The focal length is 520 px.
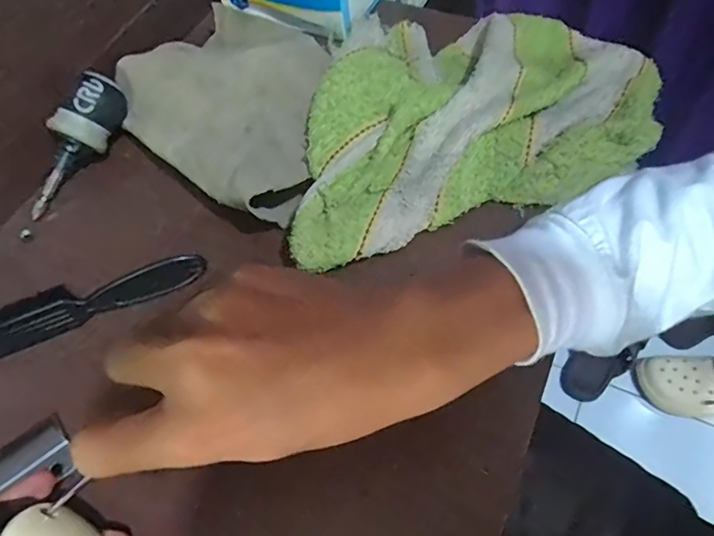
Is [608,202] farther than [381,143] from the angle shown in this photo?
No

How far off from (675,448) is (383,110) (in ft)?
3.197

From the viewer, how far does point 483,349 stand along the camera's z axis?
206mm

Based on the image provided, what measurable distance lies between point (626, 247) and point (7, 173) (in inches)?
15.06

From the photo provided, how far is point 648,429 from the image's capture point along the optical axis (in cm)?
98.8

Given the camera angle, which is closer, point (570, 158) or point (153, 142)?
point (570, 158)

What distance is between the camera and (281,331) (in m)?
0.189

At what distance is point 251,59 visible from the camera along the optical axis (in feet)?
1.246

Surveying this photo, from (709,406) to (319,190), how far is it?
1.010 m

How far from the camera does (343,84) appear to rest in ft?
1.119

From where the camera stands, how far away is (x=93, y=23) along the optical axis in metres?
0.388

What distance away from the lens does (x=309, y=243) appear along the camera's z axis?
0.302 meters

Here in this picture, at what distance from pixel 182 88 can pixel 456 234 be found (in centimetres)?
21.7

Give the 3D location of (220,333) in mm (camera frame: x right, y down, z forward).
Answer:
(-47, 23, 186)

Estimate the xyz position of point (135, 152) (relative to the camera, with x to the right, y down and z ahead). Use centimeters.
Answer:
(-16.4, -8.7, 39.8)

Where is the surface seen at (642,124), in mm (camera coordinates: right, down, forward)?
(189, -95, 331)

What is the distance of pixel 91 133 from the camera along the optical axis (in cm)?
37.1

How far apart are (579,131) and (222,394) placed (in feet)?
0.891

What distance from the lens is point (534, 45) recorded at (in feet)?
1.273

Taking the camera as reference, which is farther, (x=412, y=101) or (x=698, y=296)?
(x=412, y=101)

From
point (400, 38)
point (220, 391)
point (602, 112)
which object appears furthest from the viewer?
point (400, 38)

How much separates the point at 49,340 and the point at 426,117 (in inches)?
10.46

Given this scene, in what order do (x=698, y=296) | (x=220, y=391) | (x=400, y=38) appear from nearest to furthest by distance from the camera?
(x=220, y=391), (x=698, y=296), (x=400, y=38)
